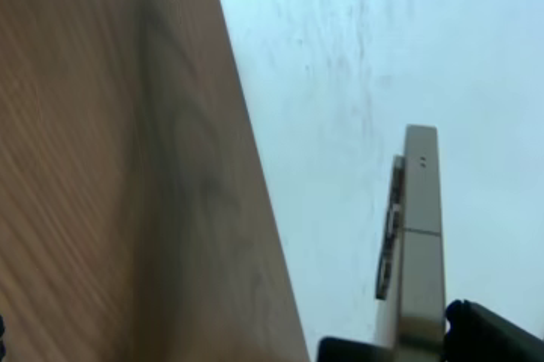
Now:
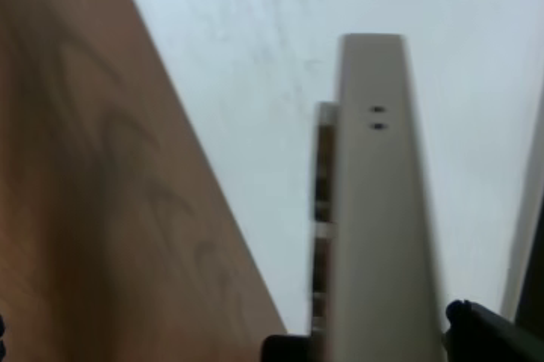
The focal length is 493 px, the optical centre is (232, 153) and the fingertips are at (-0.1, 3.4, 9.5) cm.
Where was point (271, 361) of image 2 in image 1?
[326, 357]
